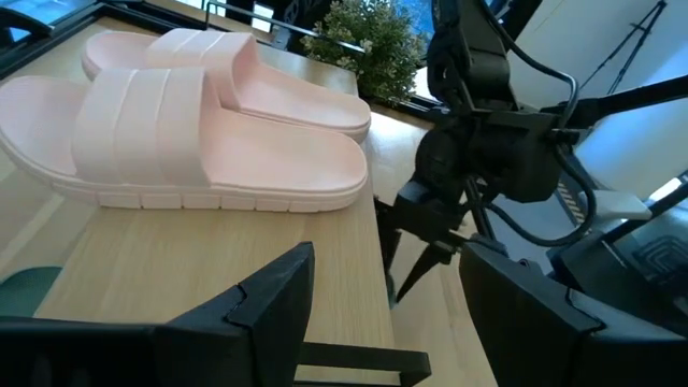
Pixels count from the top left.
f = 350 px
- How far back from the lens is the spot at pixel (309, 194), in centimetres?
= 25.7
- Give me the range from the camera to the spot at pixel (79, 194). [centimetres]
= 21.0
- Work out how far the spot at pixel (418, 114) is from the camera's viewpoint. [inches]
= 30.8
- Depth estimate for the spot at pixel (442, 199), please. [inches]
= 12.7
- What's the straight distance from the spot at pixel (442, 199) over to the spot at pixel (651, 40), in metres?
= 3.574
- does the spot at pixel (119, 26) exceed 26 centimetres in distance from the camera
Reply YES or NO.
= YES.
